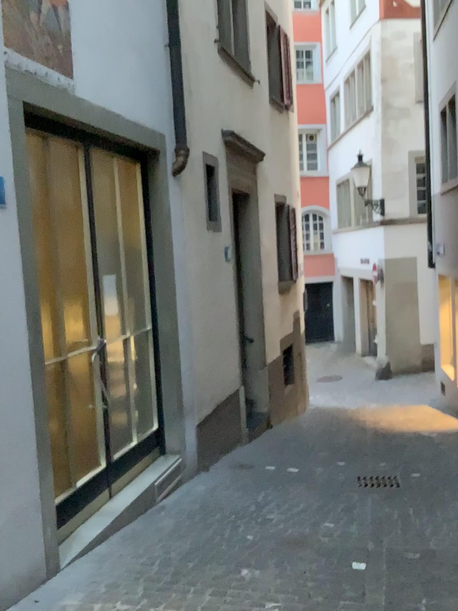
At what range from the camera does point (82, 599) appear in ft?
11.0

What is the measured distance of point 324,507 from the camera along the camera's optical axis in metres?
4.88

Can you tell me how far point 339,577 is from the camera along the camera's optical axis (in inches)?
143

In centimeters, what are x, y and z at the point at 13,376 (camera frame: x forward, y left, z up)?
(337, 107, -35)

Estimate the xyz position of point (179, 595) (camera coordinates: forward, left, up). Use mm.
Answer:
(3369, 245, -1445)

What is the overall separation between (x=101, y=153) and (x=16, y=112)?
1266mm

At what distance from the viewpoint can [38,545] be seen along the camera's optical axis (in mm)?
3535

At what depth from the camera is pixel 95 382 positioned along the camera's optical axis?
4632 mm

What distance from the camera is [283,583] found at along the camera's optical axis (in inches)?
140

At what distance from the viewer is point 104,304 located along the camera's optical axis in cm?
476

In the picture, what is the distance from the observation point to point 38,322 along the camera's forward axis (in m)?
3.89

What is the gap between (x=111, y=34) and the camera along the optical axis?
15.2 feet

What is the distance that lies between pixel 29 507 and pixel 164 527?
48.4 inches

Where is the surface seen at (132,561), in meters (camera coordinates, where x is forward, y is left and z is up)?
(3.83, 0.54, -1.45)
